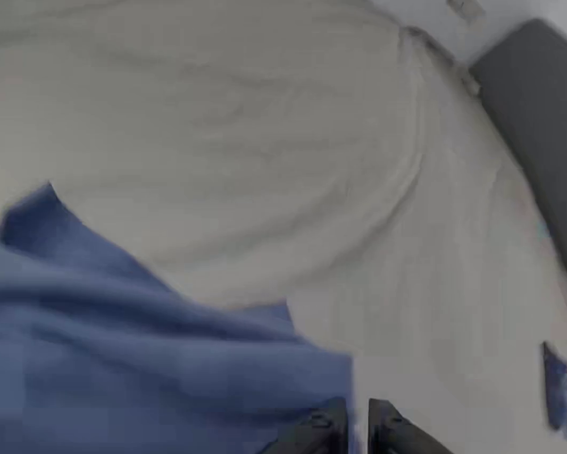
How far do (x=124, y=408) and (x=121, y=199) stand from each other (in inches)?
4.05

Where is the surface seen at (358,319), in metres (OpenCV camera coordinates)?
(0.049, 0.061, 0.189)

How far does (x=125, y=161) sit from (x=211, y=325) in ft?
0.350

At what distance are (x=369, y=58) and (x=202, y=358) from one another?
52.8 centimetres

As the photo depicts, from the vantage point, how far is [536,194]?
72.5 centimetres

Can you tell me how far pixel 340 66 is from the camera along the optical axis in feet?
1.263

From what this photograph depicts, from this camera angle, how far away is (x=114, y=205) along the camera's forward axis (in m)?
0.151

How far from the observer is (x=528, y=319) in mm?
340

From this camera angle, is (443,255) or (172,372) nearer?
(172,372)

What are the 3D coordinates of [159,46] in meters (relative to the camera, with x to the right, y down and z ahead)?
(-0.116, -0.158, 0.228)

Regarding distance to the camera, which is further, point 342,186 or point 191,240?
point 342,186

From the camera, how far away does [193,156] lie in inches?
7.51

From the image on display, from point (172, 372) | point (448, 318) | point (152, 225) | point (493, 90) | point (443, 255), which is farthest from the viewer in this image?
point (493, 90)

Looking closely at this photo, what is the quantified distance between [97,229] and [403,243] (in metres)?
0.231

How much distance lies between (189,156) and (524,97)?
121.7 centimetres

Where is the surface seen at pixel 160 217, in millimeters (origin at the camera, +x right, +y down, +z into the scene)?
(-68, -7, 161)

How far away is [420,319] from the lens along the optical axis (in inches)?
8.51

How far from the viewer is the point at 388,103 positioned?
405 millimetres

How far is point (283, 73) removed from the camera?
0.296 meters

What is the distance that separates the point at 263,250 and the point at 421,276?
148mm

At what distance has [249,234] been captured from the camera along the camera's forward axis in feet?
0.599

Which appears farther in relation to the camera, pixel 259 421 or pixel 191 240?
pixel 191 240

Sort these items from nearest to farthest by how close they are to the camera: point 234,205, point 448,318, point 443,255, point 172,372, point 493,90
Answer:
1. point 172,372
2. point 234,205
3. point 448,318
4. point 443,255
5. point 493,90
